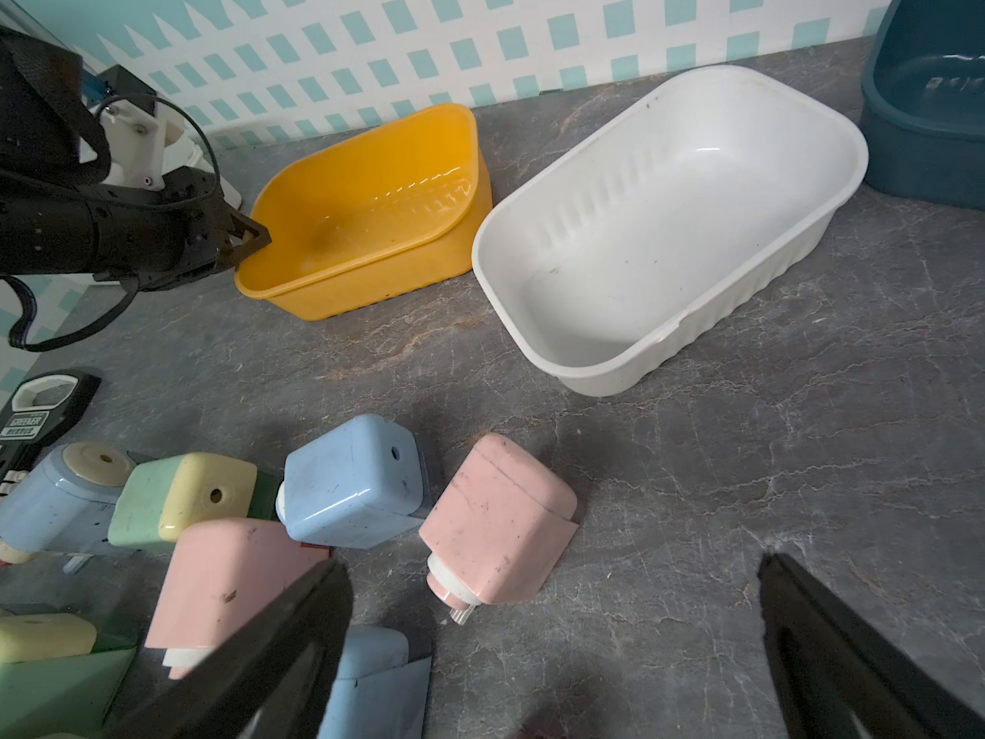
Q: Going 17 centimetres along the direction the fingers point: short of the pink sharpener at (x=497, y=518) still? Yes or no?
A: No
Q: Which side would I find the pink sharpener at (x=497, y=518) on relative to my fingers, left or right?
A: Left
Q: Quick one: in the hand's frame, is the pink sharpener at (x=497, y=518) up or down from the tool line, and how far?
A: Down by 7.1 centimetres
